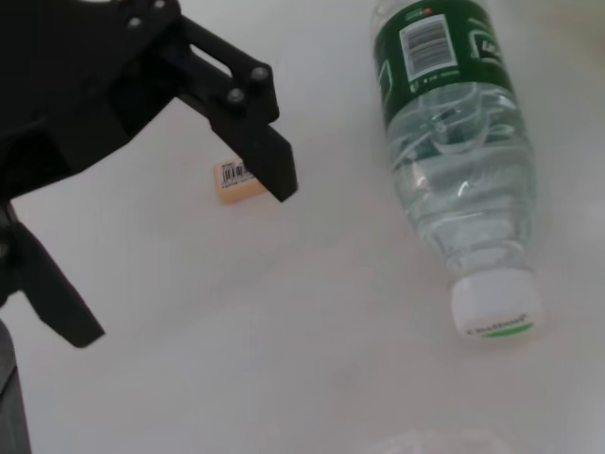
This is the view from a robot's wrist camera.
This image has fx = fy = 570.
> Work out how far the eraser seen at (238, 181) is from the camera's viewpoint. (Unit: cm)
30.6 cm.
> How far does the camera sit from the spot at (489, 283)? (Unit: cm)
20.9 cm.
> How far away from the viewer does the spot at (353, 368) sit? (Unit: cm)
25.4 cm.
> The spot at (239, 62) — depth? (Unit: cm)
16.0 cm.
